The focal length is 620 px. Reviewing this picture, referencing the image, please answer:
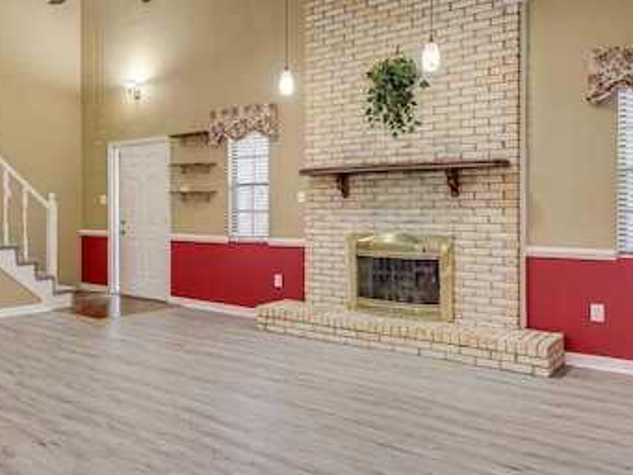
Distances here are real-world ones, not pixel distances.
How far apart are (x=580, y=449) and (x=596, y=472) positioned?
0.28 meters

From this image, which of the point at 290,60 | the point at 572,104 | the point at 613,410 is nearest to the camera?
the point at 613,410

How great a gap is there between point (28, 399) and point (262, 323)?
2717mm

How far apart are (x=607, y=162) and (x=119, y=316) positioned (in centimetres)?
493

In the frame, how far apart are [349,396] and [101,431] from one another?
1669mm

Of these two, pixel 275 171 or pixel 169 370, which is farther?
pixel 275 171

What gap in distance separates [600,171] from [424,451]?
9.33ft

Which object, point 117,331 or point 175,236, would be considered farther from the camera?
point 175,236

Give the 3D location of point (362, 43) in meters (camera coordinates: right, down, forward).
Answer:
(0.44, -1.92, 6.13)

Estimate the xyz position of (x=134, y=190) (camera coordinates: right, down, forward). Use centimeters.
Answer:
(-246, -63, 809)

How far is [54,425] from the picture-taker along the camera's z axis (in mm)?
3539

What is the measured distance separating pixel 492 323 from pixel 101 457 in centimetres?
360

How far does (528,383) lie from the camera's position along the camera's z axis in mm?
4832

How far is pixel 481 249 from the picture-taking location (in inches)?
223

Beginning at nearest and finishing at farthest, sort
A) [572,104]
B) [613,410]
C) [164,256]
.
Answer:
1. [613,410]
2. [572,104]
3. [164,256]

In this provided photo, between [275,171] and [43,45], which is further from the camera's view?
[43,45]

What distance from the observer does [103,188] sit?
8420 millimetres

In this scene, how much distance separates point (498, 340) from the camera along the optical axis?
5.12 meters

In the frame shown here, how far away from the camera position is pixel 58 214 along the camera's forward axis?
8.41m

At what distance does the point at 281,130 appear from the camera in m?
6.71

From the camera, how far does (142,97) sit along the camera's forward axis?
7862mm

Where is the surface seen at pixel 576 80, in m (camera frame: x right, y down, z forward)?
(2.02, -1.25, 5.17)

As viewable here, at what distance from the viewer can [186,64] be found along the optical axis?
24.2 feet
